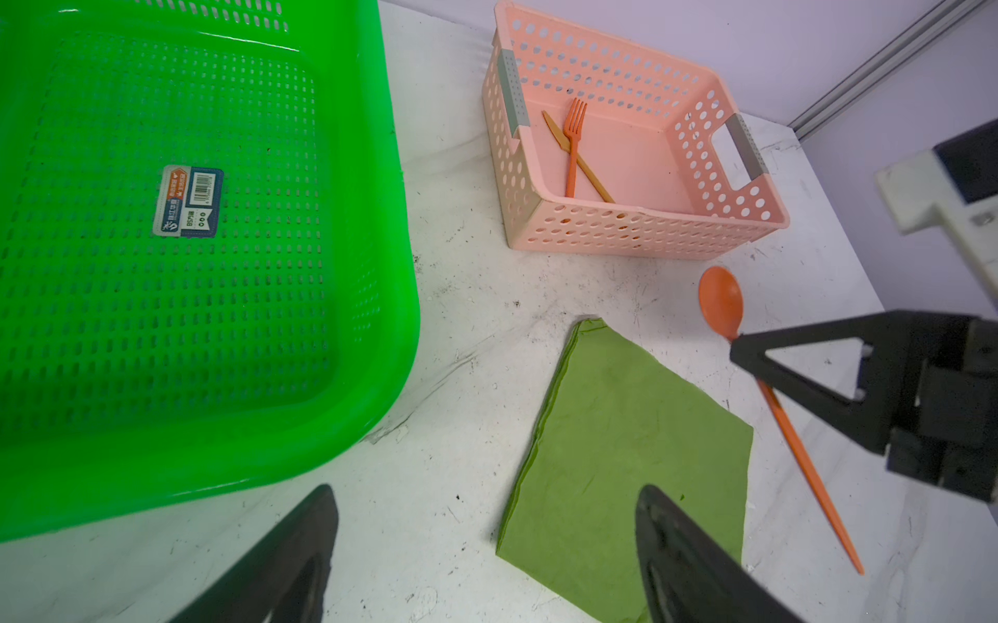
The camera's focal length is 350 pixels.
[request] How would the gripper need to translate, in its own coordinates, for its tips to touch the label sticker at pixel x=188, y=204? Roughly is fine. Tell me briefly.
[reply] Looks like 207 millimetres left, 38 millimetres up and 190 millimetres forward.
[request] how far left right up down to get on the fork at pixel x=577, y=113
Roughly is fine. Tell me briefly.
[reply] 110 millimetres right and 94 millimetres up.
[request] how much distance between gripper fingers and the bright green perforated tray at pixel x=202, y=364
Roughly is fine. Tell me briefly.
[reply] 215 millimetres, roughly.
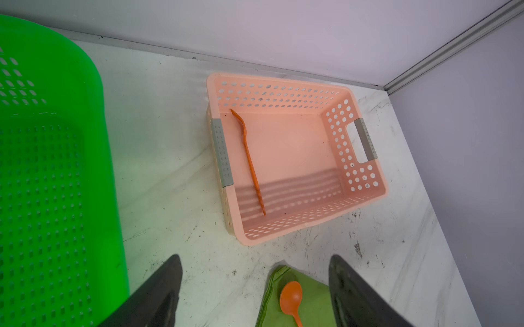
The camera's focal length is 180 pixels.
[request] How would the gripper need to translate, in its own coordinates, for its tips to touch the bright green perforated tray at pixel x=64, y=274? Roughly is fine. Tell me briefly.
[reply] Looks like 198 millimetres left, 96 millimetres down and 62 millimetres forward.
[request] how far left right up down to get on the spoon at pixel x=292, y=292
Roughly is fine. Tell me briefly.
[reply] 53 millimetres right and 193 millimetres down.
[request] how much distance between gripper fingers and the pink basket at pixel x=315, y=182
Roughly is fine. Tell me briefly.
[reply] 299 millimetres, roughly.
